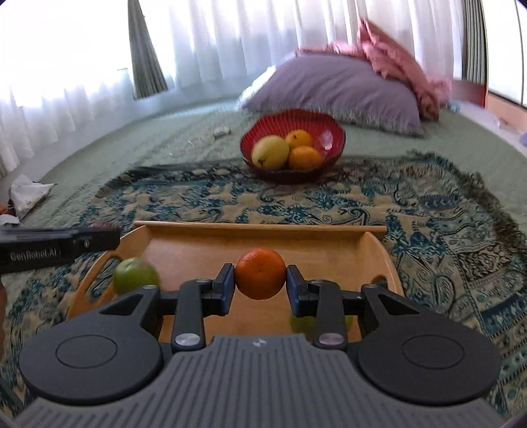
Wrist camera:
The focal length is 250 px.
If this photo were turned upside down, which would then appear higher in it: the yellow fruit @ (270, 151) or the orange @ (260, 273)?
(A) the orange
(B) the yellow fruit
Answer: (A)
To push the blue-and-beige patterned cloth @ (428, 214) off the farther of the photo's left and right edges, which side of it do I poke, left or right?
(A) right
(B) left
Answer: (A)
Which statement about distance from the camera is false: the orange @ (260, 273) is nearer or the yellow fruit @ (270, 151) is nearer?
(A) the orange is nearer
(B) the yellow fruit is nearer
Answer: (B)
